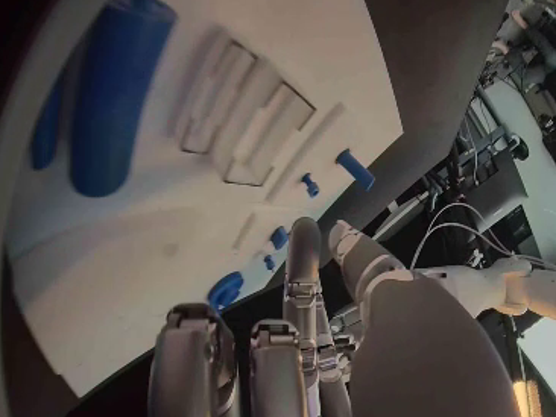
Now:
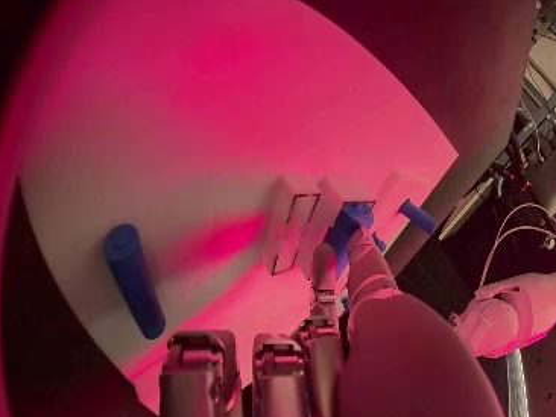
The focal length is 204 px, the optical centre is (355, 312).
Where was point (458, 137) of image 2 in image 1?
[406, 110]
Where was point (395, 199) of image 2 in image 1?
[336, 139]
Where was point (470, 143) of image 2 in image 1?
[415, 129]
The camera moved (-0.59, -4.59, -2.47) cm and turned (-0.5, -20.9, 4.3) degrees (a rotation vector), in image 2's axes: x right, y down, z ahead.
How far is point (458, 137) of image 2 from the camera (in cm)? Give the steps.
Match in image 1: (406, 110)
Lens distortion: too large to triangulate
Depth ≈ 20.6 cm
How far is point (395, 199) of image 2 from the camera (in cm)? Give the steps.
Match in image 1: (336, 139)
Lens distortion: too large to triangulate
Depth ≈ 19.9 cm
